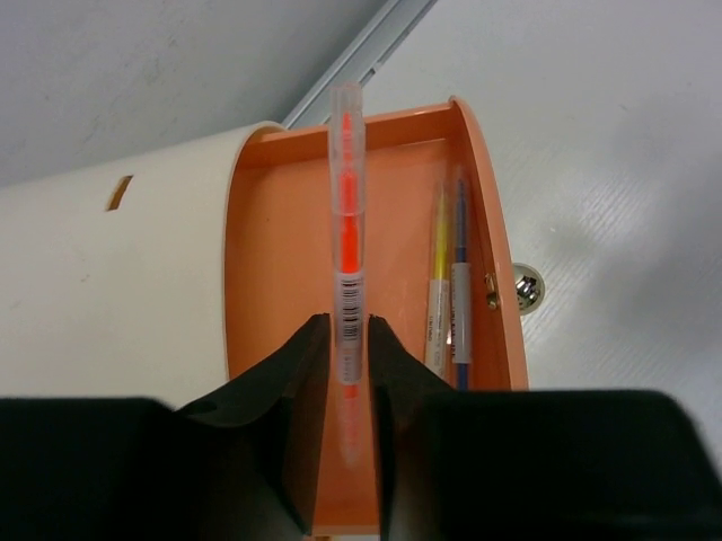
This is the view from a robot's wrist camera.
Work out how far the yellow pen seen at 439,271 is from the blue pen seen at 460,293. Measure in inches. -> About 0.6in
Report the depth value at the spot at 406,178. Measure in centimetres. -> About 23.5cm
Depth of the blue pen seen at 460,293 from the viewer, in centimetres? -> About 21.3cm
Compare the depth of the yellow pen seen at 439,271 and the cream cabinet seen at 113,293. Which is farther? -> The yellow pen
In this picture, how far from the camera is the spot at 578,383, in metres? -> About 0.359m
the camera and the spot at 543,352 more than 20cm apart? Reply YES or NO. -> YES
